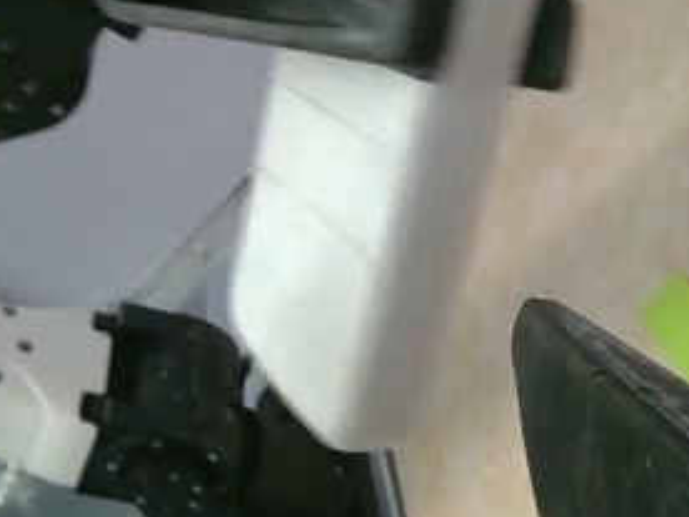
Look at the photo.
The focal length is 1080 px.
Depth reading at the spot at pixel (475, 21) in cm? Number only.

14.8

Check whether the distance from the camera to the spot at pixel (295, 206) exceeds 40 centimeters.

no

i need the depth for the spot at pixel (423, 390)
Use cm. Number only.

17.0

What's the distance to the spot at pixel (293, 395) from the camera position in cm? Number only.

18.0

